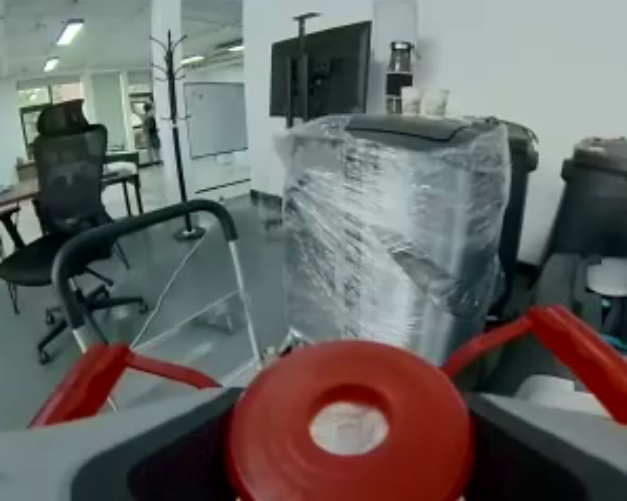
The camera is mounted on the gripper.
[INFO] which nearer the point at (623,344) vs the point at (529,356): The point at (623,344).
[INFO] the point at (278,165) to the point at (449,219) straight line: 2.92 meters.
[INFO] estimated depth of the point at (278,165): 3.43 meters.
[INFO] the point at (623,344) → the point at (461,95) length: 1.93 meters.
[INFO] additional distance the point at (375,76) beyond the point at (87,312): 0.44 meters.
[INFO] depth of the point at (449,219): 0.73 meters.
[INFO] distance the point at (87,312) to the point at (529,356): 1.99 meters.
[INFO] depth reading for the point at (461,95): 1.90 meters.
